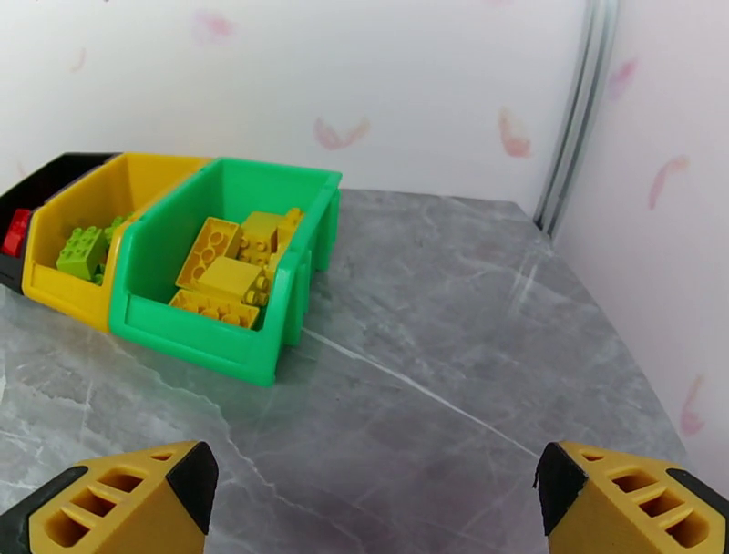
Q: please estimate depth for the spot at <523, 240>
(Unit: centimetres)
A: The spot at <523, 240> sits about 43.2 cm away.
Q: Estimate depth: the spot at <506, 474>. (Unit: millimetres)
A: The depth is 196 mm.
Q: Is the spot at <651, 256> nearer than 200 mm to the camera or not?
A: no
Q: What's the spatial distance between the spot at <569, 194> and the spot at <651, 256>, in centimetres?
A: I get 17.2 cm.
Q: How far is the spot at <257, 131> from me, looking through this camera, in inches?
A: Around 16.4 in.
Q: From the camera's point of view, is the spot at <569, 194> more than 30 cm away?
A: yes
